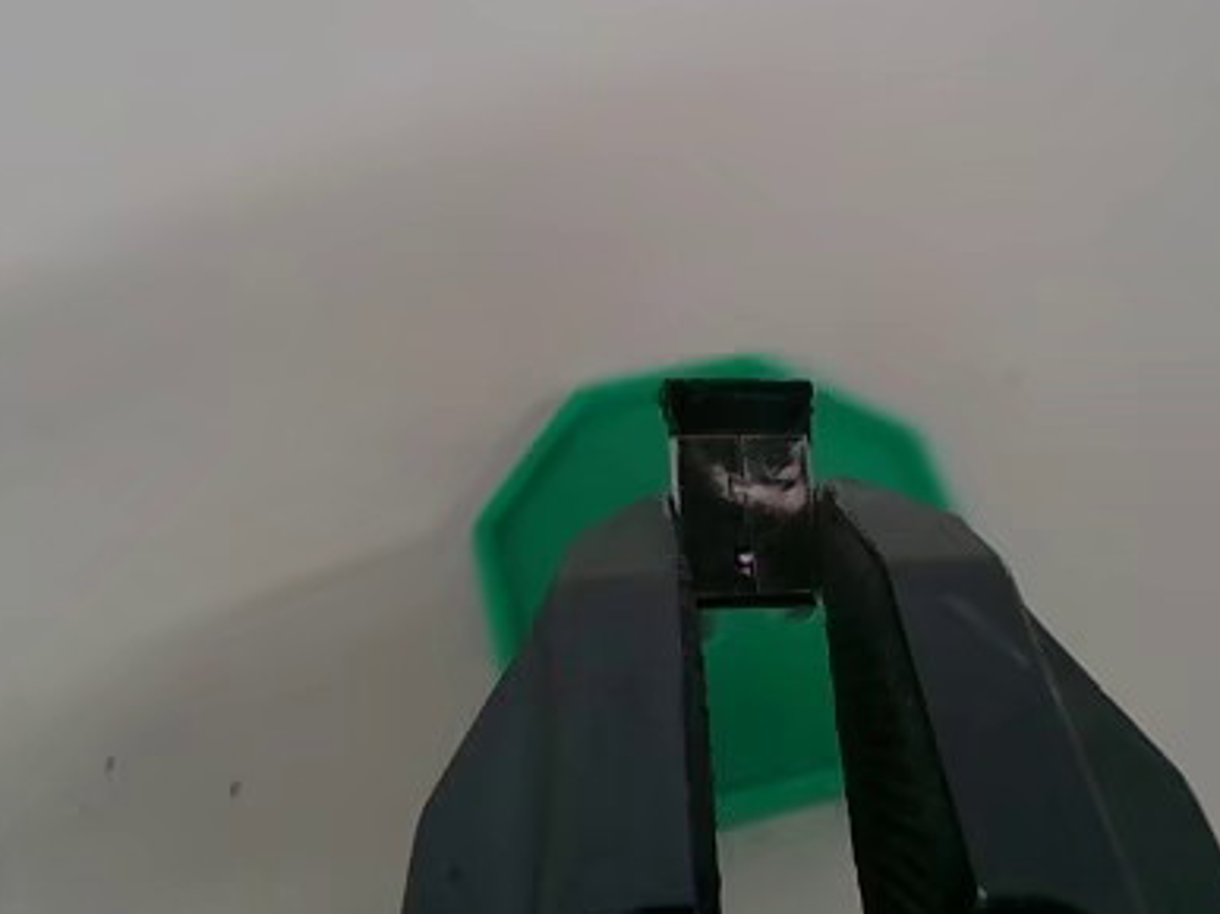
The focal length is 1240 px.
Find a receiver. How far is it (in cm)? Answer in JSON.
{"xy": [742, 490], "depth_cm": 9.9}
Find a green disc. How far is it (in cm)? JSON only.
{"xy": [540, 505], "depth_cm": 12.0}
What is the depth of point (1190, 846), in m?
0.062
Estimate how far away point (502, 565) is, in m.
0.116
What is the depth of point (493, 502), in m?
0.120
